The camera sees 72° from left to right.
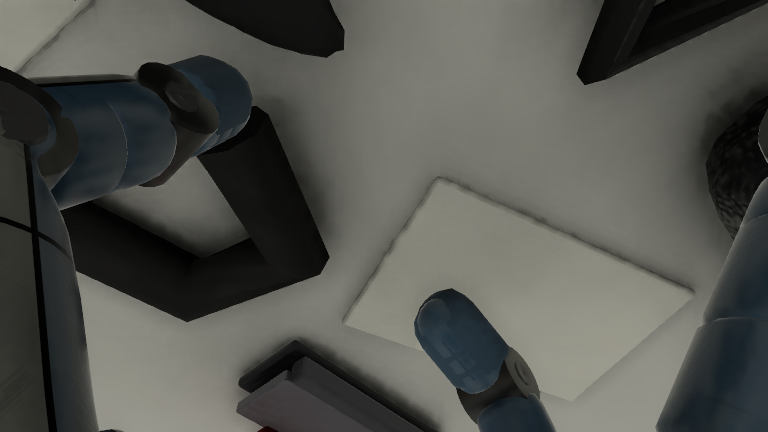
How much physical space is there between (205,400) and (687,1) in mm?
223

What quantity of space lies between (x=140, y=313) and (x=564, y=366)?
167 millimetres

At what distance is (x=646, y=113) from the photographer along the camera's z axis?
0.152 m

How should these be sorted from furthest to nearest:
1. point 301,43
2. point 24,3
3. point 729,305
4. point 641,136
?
point 641,136 > point 24,3 > point 301,43 > point 729,305

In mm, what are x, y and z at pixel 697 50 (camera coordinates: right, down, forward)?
(85, -45, 142)

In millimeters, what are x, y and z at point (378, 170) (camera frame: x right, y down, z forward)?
(-2, -14, 162)

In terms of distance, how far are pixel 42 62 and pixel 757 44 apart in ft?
0.631

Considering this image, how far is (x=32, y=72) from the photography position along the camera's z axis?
0.142 meters

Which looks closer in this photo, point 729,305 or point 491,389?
point 729,305

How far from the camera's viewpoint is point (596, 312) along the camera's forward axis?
0.195 meters

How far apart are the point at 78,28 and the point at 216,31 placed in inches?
1.40

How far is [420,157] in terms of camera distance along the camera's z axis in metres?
0.159

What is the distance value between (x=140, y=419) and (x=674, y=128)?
24.0cm

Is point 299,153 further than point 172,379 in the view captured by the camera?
No

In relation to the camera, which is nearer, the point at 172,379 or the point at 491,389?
the point at 491,389

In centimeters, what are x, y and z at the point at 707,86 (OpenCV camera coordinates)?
(9.1, -3.6, 14.8)

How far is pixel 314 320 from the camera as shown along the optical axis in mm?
200

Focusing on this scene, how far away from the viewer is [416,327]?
13.9cm

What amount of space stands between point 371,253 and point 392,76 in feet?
0.208

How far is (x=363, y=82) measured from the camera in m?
0.146

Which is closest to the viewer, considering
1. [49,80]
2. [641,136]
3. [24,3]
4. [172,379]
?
[49,80]

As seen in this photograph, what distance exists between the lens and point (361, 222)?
173mm

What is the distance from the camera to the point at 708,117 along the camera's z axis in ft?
0.503
